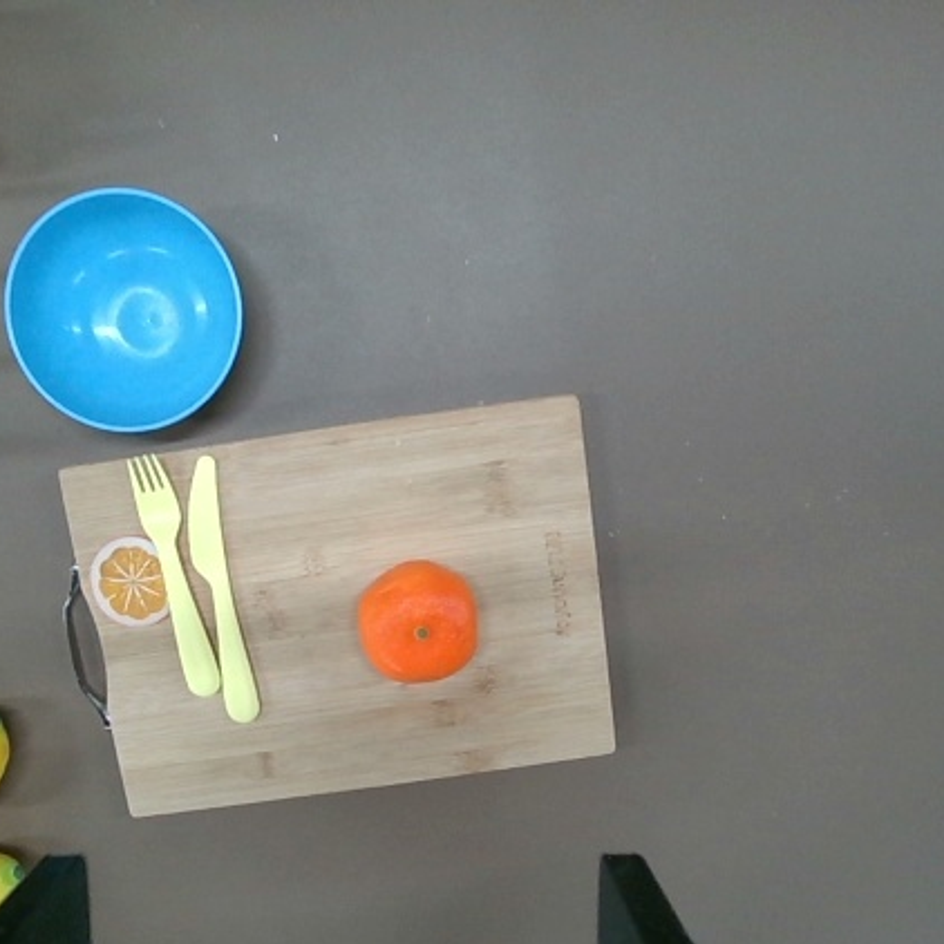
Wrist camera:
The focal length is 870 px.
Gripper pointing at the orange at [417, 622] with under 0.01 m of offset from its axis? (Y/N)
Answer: N
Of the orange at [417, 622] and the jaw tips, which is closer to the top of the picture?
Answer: The orange at [417, 622] is closer to the top edge than the jaw tips.
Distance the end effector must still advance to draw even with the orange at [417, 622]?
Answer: About 13.1 in along the axis.
